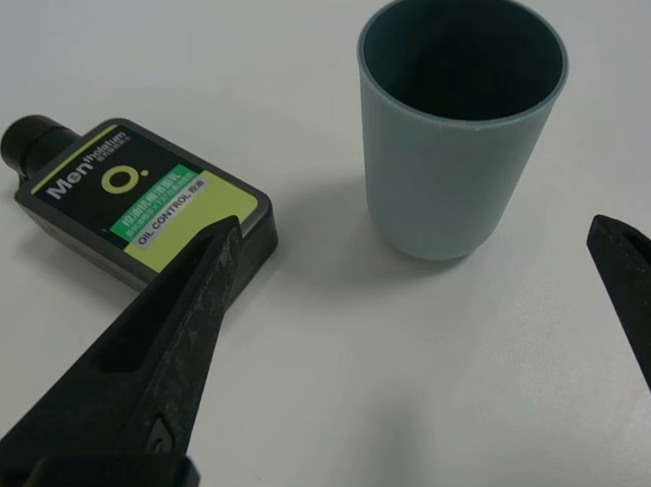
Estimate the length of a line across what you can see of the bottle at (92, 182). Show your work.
Physical size: about 13.9 cm
Opposite edges: (4, 135), (256, 270)
Size in the image = sqrt((256 - 4)^2 + (270 - 135)^2) = 286 px
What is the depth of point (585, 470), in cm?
19.5
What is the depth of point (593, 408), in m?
0.207
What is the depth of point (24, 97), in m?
0.299
